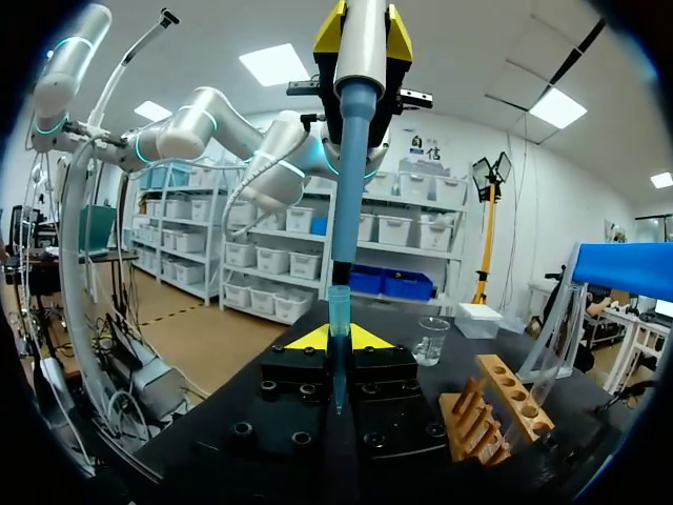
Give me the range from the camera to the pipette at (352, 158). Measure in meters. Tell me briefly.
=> Relative to the camera, the pipette at (352, 158) sits at a depth of 0.084 meters.
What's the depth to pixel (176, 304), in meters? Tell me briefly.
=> Pixel (176, 304) has a depth from the camera of 1.946 meters.
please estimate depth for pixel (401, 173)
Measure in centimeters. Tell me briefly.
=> The depth of pixel (401, 173) is 183.9 centimeters.
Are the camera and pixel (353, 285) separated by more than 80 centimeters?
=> yes
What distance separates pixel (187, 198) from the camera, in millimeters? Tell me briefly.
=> Pixel (187, 198) sits 2756 millimeters from the camera.
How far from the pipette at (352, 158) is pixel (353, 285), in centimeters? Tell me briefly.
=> The segment joining pixel (353, 285) and the pipette at (352, 158) has a length of 179.0 centimeters.
